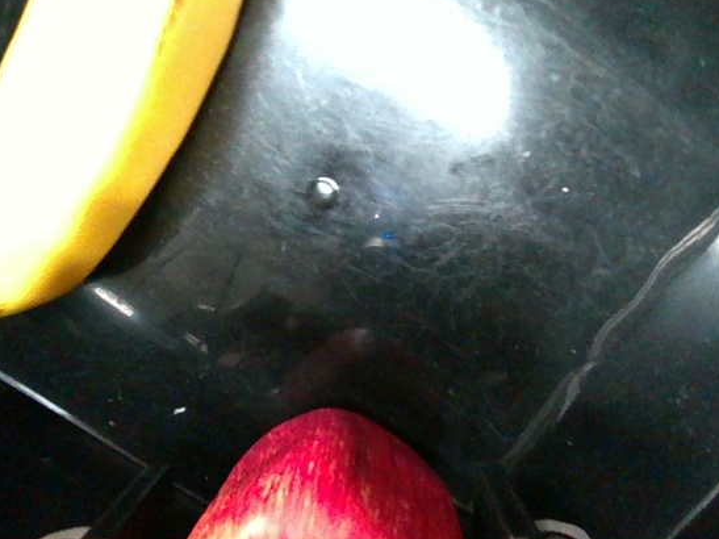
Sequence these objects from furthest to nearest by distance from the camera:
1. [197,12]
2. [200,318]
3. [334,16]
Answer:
[200,318], [334,16], [197,12]

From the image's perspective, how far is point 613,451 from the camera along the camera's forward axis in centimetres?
15.6

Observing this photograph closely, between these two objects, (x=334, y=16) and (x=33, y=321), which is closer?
(x=334, y=16)

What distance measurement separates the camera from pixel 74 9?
0.109m

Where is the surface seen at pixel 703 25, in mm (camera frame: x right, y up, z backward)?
(88, 62, -131)

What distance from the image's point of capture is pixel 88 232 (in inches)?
5.12

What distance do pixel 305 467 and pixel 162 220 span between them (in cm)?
8.5

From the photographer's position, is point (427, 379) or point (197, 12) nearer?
point (197, 12)

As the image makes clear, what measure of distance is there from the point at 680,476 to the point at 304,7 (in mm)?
178

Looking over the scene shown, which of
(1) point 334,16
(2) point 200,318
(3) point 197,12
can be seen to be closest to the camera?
(3) point 197,12

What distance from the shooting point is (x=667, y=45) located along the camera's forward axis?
0.133 meters

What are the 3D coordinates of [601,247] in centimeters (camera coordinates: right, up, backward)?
(6.9, 0.6, -14.5)

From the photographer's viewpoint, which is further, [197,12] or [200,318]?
[200,318]

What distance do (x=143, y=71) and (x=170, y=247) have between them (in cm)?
5.8

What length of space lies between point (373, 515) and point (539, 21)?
129mm

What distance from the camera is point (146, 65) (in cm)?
11.4

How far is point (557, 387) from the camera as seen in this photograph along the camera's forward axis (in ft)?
0.505

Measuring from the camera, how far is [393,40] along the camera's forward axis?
0.138 metres

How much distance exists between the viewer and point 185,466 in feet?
0.561

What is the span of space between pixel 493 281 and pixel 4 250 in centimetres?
13.0

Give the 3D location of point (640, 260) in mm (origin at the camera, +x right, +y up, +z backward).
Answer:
(80, 2, -145)

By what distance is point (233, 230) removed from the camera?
0.154 m
